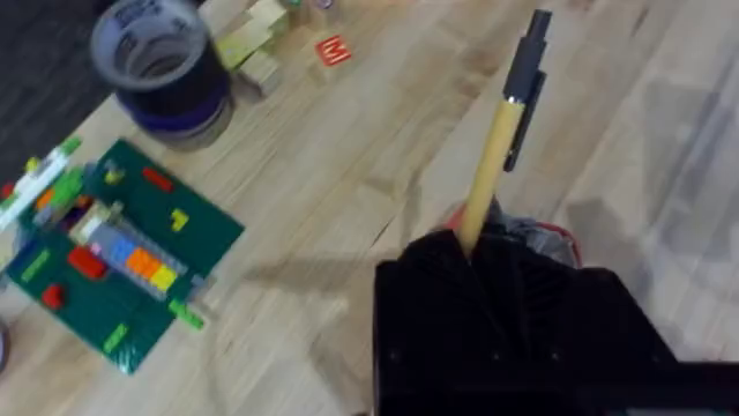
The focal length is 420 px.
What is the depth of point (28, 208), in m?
0.309
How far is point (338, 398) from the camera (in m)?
0.375
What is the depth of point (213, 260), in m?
0.398
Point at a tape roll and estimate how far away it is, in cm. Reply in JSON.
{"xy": [155, 56], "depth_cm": 39.3}
